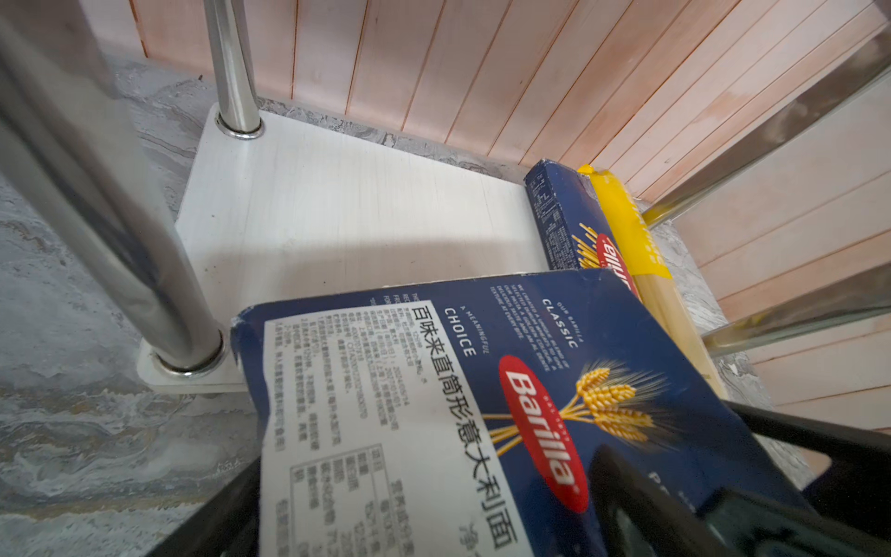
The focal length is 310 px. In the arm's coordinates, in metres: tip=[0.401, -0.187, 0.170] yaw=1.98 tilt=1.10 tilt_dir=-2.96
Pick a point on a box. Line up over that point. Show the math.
Box: at (482, 410)
Going straight down, the gripper lands at: (438, 462)
Error right in the image ≈ 0.012 m
Error up in the image ≈ 0.013 m
Image right, in the arm's axes = (cos(yaw), sin(yaw)) = (cos(1.98), sin(1.98)) = (-0.398, 0.917)
Image up, in the arm's axes = (-sin(yaw), cos(yaw)) = (-0.917, -0.398)
Move = error right * image right + error up * image up = 0.012 * (-0.398, 0.917) + 0.013 * (-0.917, -0.398) = (-0.017, 0.006) m
New position = tip + move = (0.401, -0.187) + (-0.017, 0.006) = (0.384, -0.181) m
Distance to move = sqrt((-0.017)^2 + 0.006^2) = 0.018 m
Already lined up (within 0.02 m)? 0.018 < 0.02, so yes
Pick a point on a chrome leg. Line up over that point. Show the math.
Chrome leg: at (159, 269)
Going straight down, the gripper lands at: (438, 462)
Error right in the image ≈ -0.086 m
Error up in the image ≈ 0.042 m
Image right, in the arm's axes = (cos(yaw), sin(yaw)) = (cos(1.98), sin(1.98)) = (-0.398, 0.917)
Image up, in the arm's axes = (-sin(yaw), cos(yaw)) = (-0.917, -0.398)
Move = error right * image right + error up * image up = -0.086 * (-0.398, 0.917) + 0.042 * (-0.917, -0.398) = (-0.004, -0.096) m
New position = tip + move = (0.401, -0.187) + (-0.004, -0.096) = (0.397, -0.283) m
Distance to move = sqrt((-0.004)^2 + (-0.096)^2) = 0.096 m
Already lined up (within 0.02 m)? 0.096 >= 0.02, so no
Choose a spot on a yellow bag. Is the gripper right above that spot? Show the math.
Yellow bag: at (621, 211)
Going straight down, the gripper lands at: (438, 462)
Error right in the image ≈ 0.245 m
Error up in the image ≈ 0.246 m
Image right, in the arm's axes = (cos(yaw), sin(yaw)) = (cos(1.98), sin(1.98)) = (-0.398, 0.917)
Image up, in the arm's axes = (-sin(yaw), cos(yaw)) = (-0.917, -0.398)
Move = error right * image right + error up * image up = 0.245 * (-0.398, 0.917) + 0.246 * (-0.917, -0.398) = (-0.323, 0.127) m
New position = tip + move = (0.401, -0.187) + (-0.323, 0.127) = (0.078, -0.060) m
Distance to move = sqrt((-0.323)^2 + 0.127^2) = 0.347 m
Lined up (within 0.02 m)? 0.347 >= 0.02, so no
